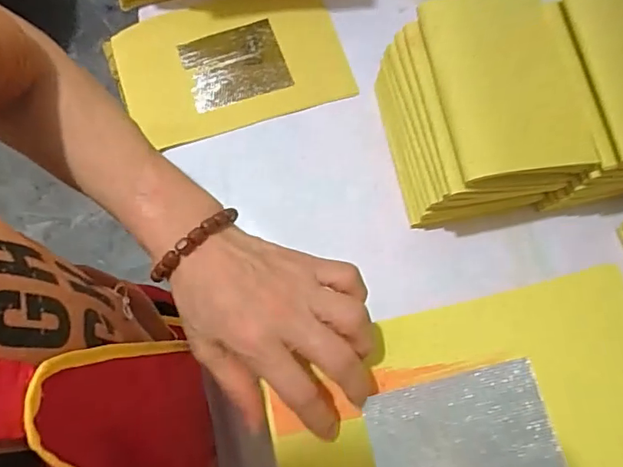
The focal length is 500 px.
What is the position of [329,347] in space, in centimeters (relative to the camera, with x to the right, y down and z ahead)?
(0.9, 5.9, 25.6)

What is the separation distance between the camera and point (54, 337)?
18.6 centimetres

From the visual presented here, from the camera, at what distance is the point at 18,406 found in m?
0.164

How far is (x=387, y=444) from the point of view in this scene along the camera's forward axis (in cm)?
28.5

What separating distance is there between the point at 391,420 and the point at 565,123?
26.2 cm

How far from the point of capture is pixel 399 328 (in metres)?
0.308

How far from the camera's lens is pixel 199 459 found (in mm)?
298

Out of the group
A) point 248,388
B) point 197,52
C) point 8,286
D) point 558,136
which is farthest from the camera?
point 197,52

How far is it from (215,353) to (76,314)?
0.090 metres

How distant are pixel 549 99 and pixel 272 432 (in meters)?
0.320

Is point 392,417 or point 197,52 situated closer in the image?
point 392,417

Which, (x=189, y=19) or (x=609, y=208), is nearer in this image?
(x=609, y=208)

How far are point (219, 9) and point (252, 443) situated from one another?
0.447 metres

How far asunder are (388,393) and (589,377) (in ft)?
0.397

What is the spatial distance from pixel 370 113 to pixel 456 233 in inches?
5.97

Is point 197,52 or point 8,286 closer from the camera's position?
point 8,286

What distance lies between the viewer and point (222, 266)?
26.9cm

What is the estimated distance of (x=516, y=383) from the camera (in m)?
0.296

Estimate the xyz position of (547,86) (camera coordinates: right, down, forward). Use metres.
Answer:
(0.187, -0.117, 0.390)

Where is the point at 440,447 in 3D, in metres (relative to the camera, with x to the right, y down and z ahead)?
(0.074, 0.123, 0.287)

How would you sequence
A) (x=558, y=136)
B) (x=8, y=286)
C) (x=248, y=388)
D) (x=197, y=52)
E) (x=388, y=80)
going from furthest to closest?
(x=197, y=52)
(x=388, y=80)
(x=558, y=136)
(x=248, y=388)
(x=8, y=286)

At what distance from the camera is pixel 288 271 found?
27.3 centimetres

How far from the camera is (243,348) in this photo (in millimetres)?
252
